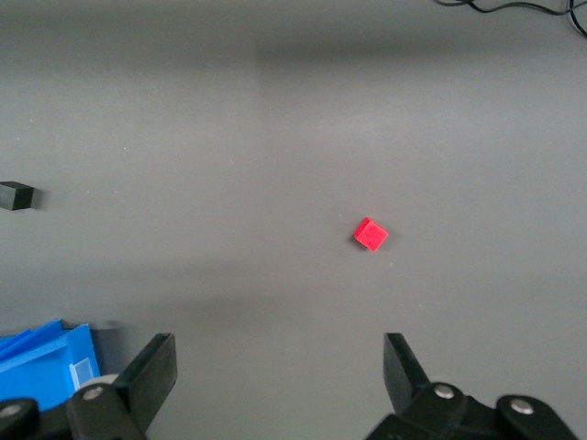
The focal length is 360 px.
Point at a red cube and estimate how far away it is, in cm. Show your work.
Pixel: (370, 234)
Endpoints: (358, 226), (382, 243)
Span in pixels = √((382 − 358)² + (243 − 226)²) = 29 px
Actual span ≈ 4.4 cm
Depth = focal length × actual span ÷ span in pixels = 360 × 4.4 ÷ 29 = 54.6 cm
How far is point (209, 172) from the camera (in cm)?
55.1
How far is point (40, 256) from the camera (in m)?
0.57
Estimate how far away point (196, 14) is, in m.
0.52
